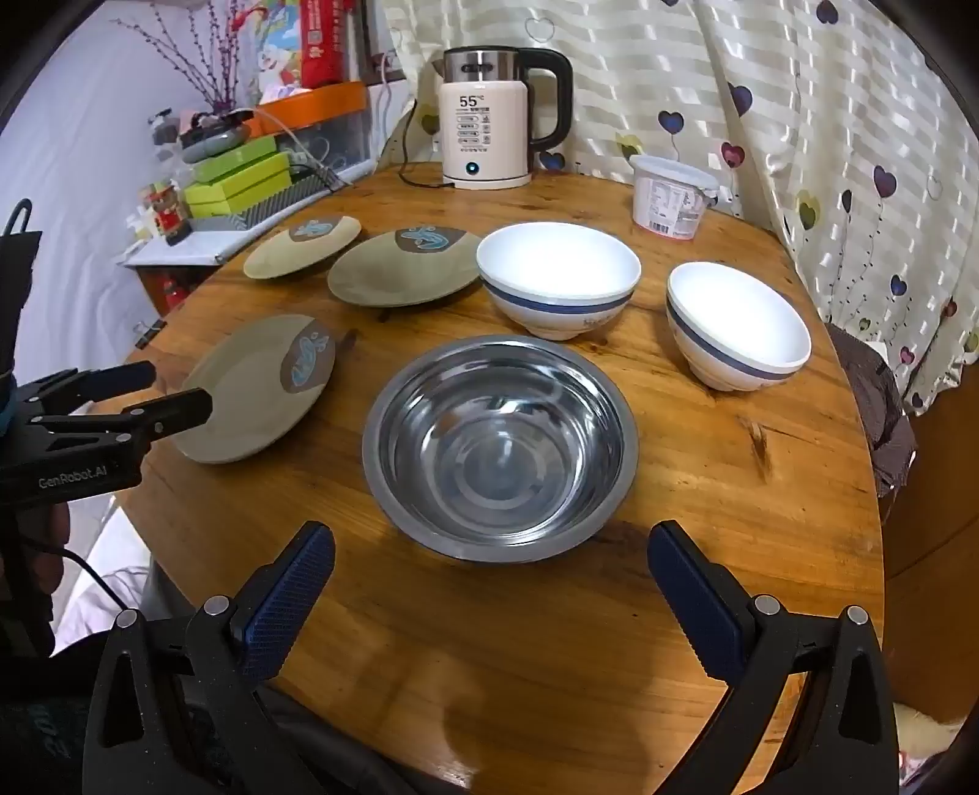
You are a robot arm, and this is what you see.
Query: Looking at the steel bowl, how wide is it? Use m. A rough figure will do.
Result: Best guess: 0.13 meters.
